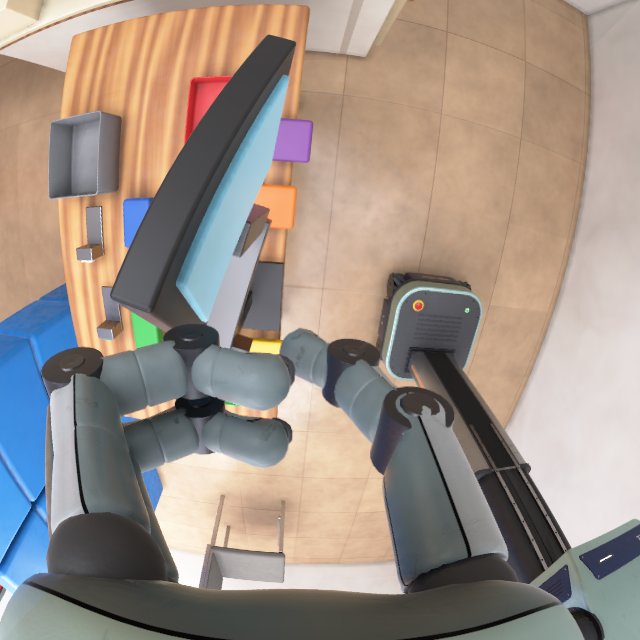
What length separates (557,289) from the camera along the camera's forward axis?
1.590 m

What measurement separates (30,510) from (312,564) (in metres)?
2.807

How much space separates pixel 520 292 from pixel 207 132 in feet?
6.154

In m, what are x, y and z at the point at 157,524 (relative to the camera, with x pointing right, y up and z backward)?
(-0.038, -0.048, -0.060)

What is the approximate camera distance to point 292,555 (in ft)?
8.567

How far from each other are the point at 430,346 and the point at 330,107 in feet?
3.736

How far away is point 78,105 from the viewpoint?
0.516m

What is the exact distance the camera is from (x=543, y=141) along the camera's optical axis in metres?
1.253

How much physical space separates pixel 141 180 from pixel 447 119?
1304 millimetres

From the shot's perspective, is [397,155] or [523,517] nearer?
[523,517]

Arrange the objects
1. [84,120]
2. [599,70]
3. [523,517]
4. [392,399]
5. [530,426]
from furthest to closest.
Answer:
[530,426], [599,70], [523,517], [84,120], [392,399]

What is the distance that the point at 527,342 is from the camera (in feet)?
5.658

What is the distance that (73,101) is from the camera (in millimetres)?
509

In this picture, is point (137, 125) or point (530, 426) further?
point (530, 426)

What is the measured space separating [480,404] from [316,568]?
277.9 centimetres

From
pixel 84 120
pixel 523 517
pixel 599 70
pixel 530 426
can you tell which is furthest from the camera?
pixel 530 426

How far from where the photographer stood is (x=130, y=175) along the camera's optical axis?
60.4 centimetres

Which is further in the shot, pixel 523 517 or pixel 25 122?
pixel 25 122

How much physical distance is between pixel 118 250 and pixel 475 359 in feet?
5.874

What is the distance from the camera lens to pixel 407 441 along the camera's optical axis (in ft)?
0.235

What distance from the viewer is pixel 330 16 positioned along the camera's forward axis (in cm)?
77.1

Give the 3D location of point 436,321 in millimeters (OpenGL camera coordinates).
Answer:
(501, -6, -1364)

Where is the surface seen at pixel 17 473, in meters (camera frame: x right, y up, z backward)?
(-1.054, -0.535, -0.716)
